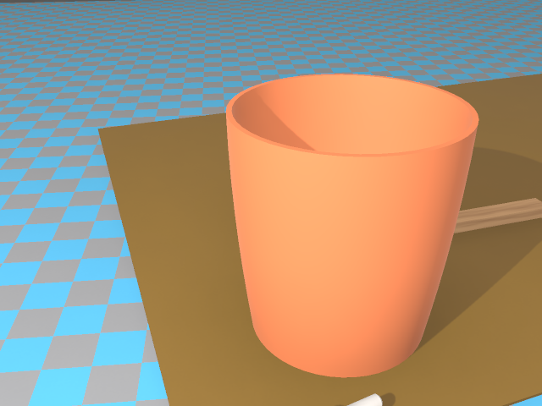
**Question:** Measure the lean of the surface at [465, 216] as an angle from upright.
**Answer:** 89°

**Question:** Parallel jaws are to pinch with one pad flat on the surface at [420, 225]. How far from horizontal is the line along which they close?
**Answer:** 3°

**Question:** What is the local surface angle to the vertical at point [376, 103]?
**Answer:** 1°

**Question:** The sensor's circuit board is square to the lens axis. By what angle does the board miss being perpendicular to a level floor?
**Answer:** 28°

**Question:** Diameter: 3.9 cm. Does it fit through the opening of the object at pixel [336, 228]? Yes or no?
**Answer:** yes

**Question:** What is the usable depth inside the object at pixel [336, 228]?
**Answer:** 7.1 cm

